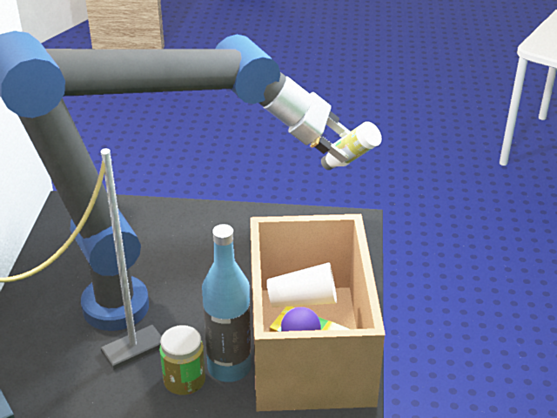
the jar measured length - 0.11 m
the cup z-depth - 1.48 m
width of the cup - 0.06 m
